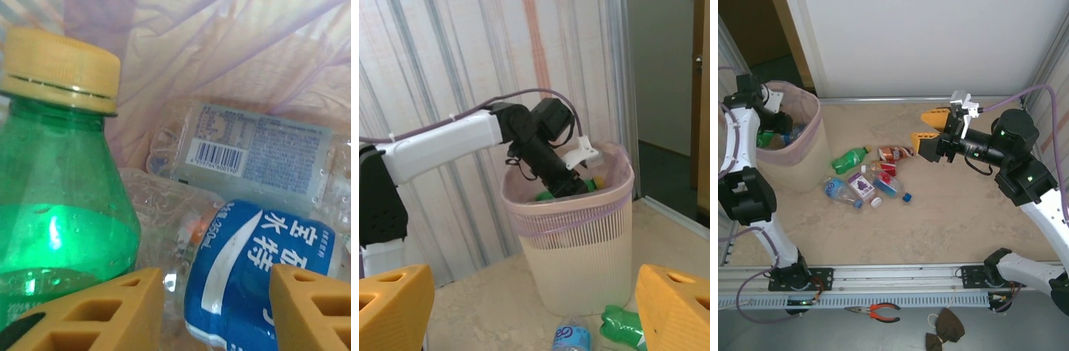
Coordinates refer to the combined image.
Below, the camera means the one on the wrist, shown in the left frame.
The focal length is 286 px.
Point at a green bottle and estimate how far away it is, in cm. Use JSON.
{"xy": [55, 220], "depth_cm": 7.3}
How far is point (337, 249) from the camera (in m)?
0.105
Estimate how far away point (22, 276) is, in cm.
6.9
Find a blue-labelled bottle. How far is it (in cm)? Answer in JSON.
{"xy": [251, 271], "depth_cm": 10.0}
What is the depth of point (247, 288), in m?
0.098
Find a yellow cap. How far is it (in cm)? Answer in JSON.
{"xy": [60, 70], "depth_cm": 6.9}
